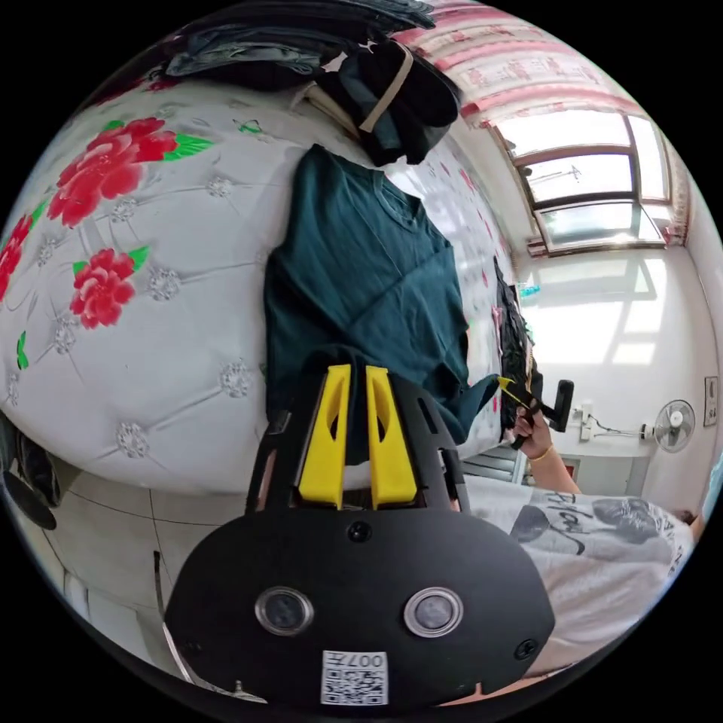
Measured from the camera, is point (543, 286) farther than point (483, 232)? Yes
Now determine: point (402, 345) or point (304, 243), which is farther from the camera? Point (402, 345)
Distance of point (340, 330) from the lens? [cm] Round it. 33 centimeters
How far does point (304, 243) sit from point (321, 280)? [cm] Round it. 6 centimeters
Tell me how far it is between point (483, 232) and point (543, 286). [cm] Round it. 165 centimeters
